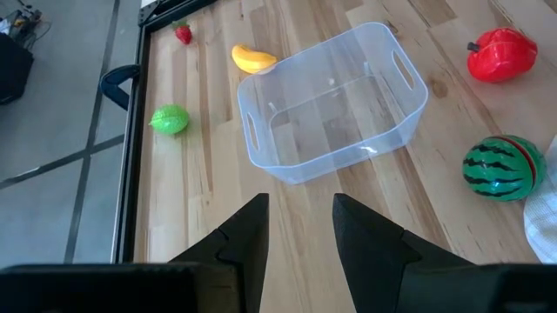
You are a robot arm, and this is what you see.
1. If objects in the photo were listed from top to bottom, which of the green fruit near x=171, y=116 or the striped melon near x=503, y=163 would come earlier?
the green fruit
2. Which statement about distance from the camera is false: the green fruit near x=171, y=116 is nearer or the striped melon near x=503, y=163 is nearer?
the green fruit is nearer
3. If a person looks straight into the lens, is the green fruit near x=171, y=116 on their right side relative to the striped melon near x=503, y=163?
yes
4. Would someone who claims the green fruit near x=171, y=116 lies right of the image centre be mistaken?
yes
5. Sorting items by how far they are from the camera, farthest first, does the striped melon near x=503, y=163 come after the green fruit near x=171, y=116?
yes
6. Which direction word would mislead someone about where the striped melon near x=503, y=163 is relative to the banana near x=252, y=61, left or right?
left
